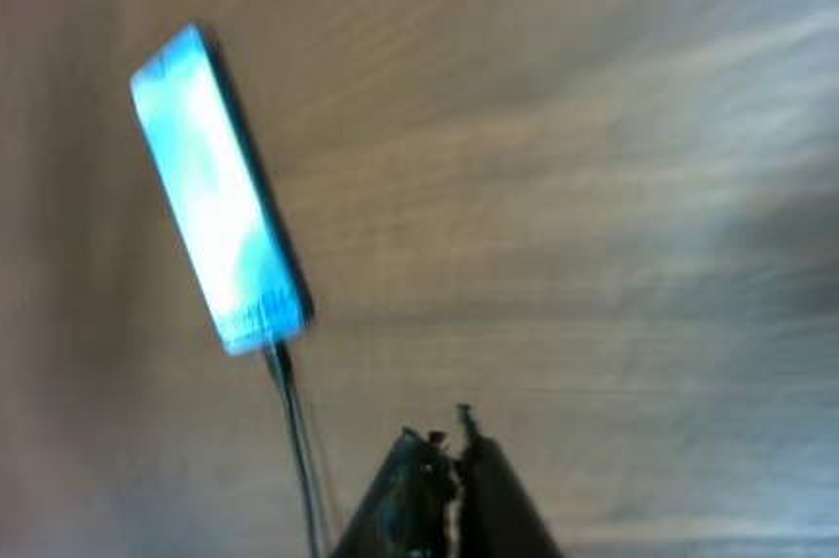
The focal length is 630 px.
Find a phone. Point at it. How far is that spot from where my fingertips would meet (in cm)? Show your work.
Where the fingertips would meet: pixel (460, 468), depth ≈ 9.5 cm
Phone: pixel (185, 105), depth ≈ 32.5 cm
Ahead = object depth - fingertip depth = 32.5 - 9.5 = 23.0 cm
Right of the fingertips ≈ -14.3 cm
Down from the fingertips ≈ -10.3 cm
Straight-line distance = √(ahead² + right² + down²) = √(23.0² + (-14.3)² + (-10.3)²) = 29.0 cm
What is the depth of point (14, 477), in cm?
57.8
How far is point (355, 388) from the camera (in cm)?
31.2
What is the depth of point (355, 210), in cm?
28.9
